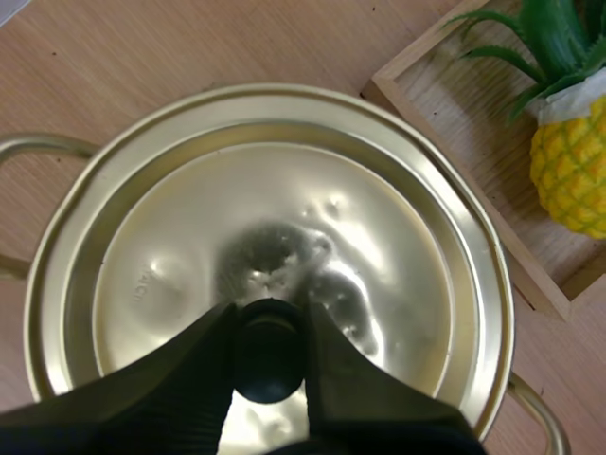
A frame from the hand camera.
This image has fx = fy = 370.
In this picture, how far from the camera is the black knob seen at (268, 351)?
11.2 cm

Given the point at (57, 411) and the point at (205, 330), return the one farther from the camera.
the point at (205, 330)

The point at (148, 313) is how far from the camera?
13.7 cm

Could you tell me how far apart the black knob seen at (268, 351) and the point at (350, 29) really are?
17.2 cm

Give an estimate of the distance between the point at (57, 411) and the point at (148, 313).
7.8 cm

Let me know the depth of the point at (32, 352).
12.4 cm

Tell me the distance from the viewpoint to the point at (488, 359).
13.2 cm

